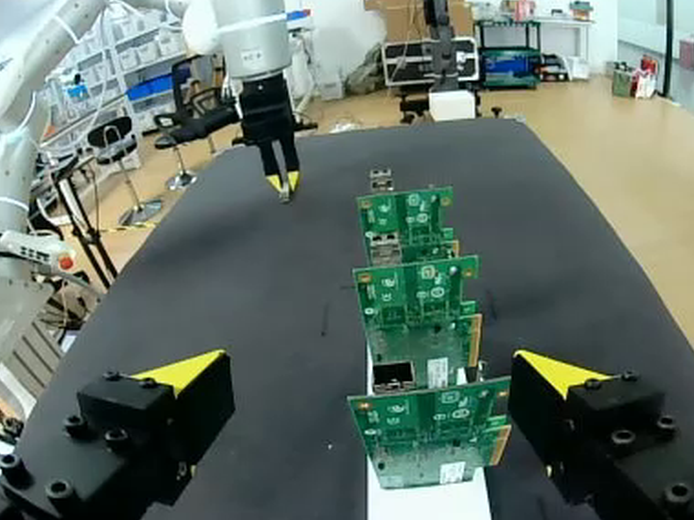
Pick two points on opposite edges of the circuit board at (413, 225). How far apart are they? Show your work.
Physical size ≈ 5.7 cm
Endpoints: (362, 231), (442, 223)
Apparent size = √((442 − 362)² + (231 − 223)²) = 80 px
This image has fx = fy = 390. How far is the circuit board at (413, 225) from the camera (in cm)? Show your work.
Depth = focal length × physical size ÷ apparent size = 390 × 5.7 ÷ 80 = 27.8 cm
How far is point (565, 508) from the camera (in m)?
0.183
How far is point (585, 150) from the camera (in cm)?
228.5
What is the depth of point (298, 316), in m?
0.378
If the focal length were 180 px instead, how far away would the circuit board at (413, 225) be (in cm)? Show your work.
Depth = focal length × physical size ÷ apparent size = 180 × 5.7 ÷ 80 = 12.8 cm
